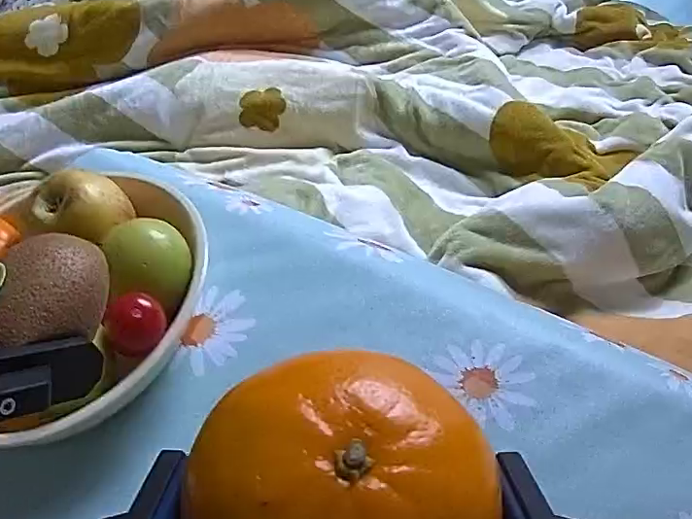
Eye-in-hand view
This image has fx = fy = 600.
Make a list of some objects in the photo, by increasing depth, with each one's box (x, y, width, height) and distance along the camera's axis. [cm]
1. red cherry tomato: [103, 292, 65, 66]; 26.1 cm
2. green apple: [101, 218, 92, 101]; 28.7 cm
3. green apple: [27, 168, 108, 77]; 30.4 cm

